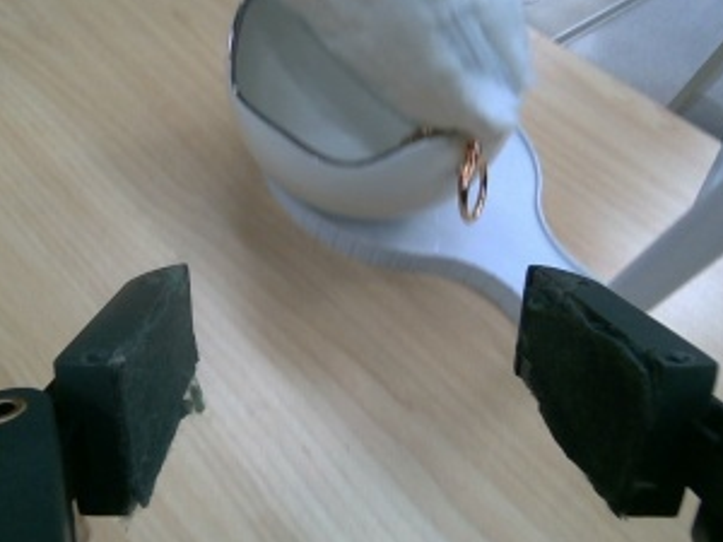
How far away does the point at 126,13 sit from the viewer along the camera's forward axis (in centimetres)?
35.1

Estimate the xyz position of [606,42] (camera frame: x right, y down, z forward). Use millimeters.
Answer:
(830, -782, 1861)

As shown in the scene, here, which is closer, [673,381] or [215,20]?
[673,381]

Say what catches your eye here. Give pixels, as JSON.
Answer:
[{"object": "small gold ring", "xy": [471, 174]}]

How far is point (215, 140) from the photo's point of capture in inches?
11.79

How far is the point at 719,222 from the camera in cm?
19.1

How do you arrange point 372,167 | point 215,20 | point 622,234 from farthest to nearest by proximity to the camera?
point 215,20, point 622,234, point 372,167

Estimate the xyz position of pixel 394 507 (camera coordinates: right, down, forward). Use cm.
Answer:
(1.2, 9.3, 20.6)

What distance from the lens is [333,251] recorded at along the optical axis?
0.272 metres

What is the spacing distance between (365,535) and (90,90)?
0.936 feet

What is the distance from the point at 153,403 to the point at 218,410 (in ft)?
0.474

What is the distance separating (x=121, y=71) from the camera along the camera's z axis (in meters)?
0.316

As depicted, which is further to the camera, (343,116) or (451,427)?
(343,116)

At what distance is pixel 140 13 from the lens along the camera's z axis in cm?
35.5

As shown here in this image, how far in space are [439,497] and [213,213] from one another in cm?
17.2

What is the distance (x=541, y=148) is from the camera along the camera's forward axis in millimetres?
362

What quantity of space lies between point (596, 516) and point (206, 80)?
0.315m

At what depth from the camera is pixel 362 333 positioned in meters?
0.248
